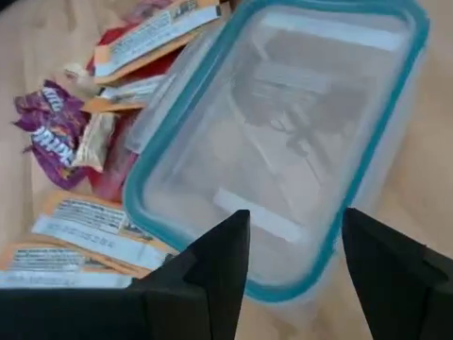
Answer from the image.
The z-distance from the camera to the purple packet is 0.276 m.
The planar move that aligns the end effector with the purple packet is 0.205 m to the left and 0.003 m up.
